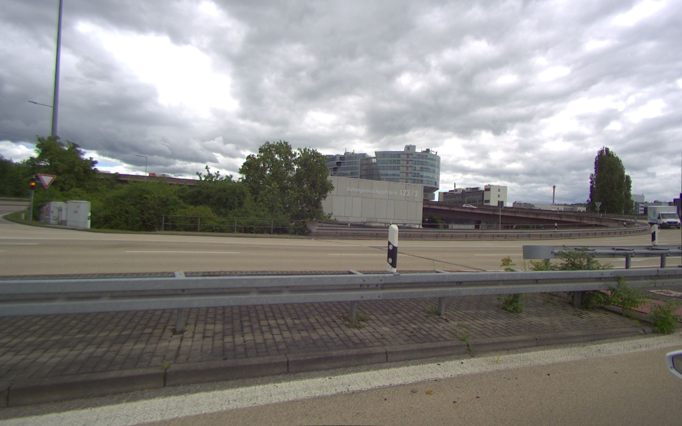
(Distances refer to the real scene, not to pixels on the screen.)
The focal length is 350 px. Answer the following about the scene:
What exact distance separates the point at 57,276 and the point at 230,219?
18846 mm

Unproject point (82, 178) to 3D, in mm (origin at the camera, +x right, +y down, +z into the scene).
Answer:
(-24214, -3306, 32469)

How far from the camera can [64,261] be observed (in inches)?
310

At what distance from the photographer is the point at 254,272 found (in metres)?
6.71

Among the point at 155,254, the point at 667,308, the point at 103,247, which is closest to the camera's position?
the point at 667,308

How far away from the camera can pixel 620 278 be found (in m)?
5.69

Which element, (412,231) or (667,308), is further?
(412,231)

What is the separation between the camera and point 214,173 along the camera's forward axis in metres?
32.2

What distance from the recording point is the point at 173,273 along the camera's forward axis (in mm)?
6292

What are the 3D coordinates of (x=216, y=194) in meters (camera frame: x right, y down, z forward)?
(-9.48, -1.50, 26.15)

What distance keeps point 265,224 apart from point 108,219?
432 inches

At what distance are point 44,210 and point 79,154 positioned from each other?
7.55 meters

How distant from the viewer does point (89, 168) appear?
3266cm

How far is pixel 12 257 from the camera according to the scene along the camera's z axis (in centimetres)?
810

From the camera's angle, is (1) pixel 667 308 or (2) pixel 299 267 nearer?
(1) pixel 667 308

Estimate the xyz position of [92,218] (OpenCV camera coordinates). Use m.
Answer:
(-17.84, 0.18, 24.90)

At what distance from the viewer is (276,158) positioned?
58207 mm

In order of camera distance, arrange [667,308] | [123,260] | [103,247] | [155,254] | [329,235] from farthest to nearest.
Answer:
[329,235], [103,247], [155,254], [123,260], [667,308]

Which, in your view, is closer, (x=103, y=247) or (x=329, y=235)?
(x=103, y=247)

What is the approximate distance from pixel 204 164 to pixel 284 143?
28.5m

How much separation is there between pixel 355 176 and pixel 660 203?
2044 inches

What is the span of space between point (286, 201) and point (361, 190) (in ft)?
98.3

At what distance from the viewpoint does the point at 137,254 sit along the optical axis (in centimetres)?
915
